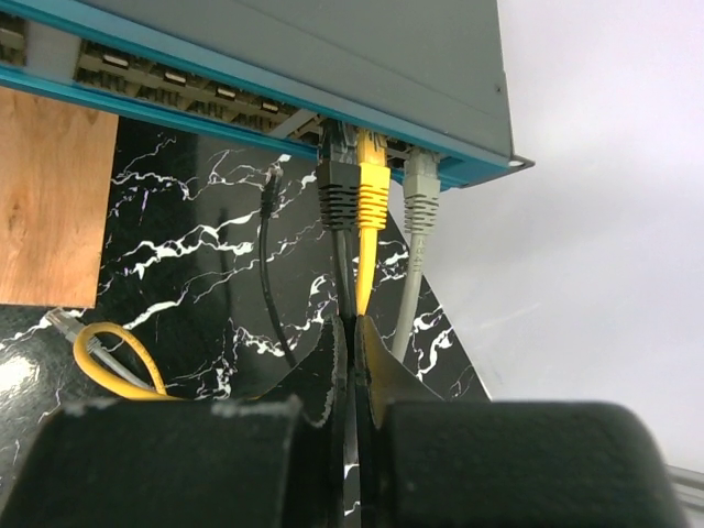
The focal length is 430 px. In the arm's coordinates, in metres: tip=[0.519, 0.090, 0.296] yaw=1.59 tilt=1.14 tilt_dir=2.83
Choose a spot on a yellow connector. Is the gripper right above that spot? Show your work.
Yellow connector: pixel (375, 182)
Going straight down, the gripper lands at: (171, 335)
Gap right in the picture ≈ 0.006 m
Gap up in the picture ≈ 0.050 m
Picture right, in the arm's axes = (cos(yaw), sin(yaw)) = (cos(1.59), sin(1.59)) = (-0.019, 1.000)
Picture up, in the arm's axes = (-sin(yaw), cos(yaw)) = (-1.000, -0.019)
Move = gap right × picture right + gap up × picture up = 0.006 × (-0.019, 1.000) + 0.050 × (-1.000, -0.019) = (-0.050, 0.005) m
Target = tip + move = (0.519, 0.090) + (-0.050, 0.005) = (0.469, 0.095) m
Length of the move = √((-0.050)² + 0.005²) = 0.050 m
Lined up (within 0.02 m)? 0.050 ≥ 0.02, so no
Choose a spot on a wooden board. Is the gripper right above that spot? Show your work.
Wooden board: pixel (57, 145)
Going straight down, the gripper lands at: (171, 335)
Gap right in the picture ≈ -0.096 m
Gap up in the picture ≈ 0.148 m
Picture right, in the arm's axes = (cos(yaw), sin(yaw)) = (cos(1.59), sin(1.59)) = (-0.019, 1.000)
Picture up, in the arm's axes = (-sin(yaw), cos(yaw)) = (-1.000, -0.019)
Move = gap right × picture right + gap up × picture up = -0.096 × (-0.019, 1.000) + 0.148 × (-1.000, -0.019) = (-0.146, -0.099) m
Target = tip + move = (0.519, 0.090) + (-0.146, -0.099) = (0.373, -0.009) m
Length of the move = √((-0.146)² + (-0.099)²) = 0.176 m
Lined up (within 0.02 m)? 0.176 ≥ 0.02, so no
